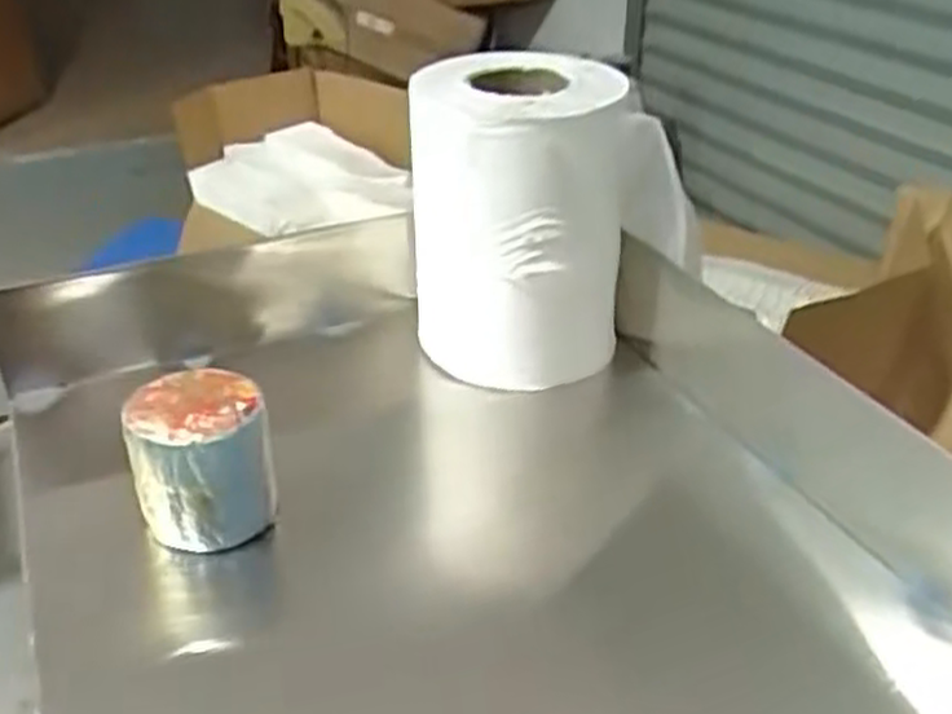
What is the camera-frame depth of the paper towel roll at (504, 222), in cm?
77.4
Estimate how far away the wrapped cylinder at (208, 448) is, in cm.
62.3
